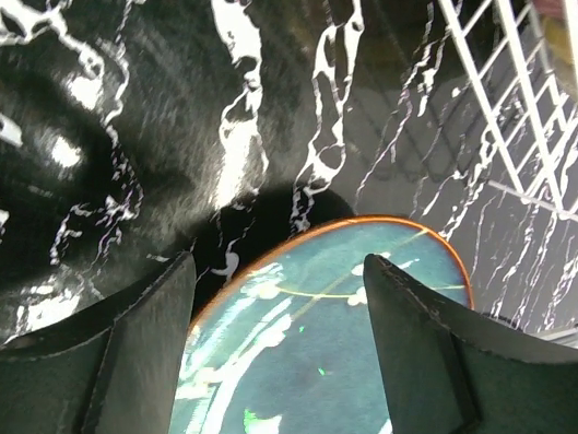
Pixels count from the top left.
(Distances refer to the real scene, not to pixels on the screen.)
[request] The spot at pixel <227, 105> and the spot at pixel <101, 253>: distance?
[reply] 0.074 m
[request] which one closer to camera, the spot at pixel <419, 131> or the spot at pixel <96, 100>?
[reply] The spot at pixel <96, 100>
[request] From where the camera stands, is the spot at pixel <101, 253> or the spot at pixel <333, 47> closer?
[reply] The spot at pixel <101, 253>
